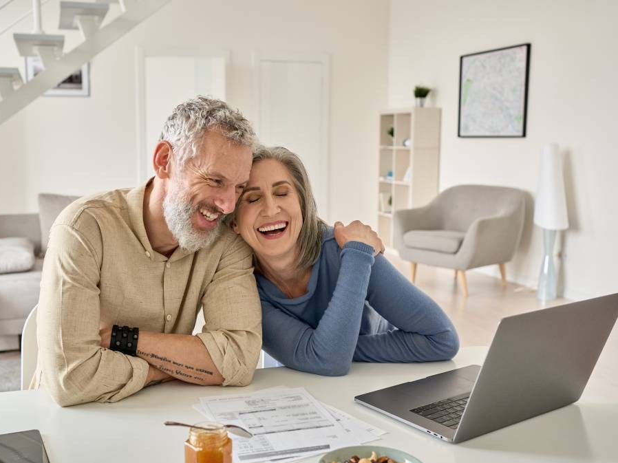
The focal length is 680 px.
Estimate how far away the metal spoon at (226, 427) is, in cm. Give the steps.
Edge pixels: (165, 421), (252, 434)
Physical span across the line of sight ~ 13.8 cm
Span in the image = sqrt((252 - 165)**2 + (434 - 421)**2) = 88 px
Depth = focal length * physical span / span in the image = 680 * 13.8 / 88 = 106.6 cm
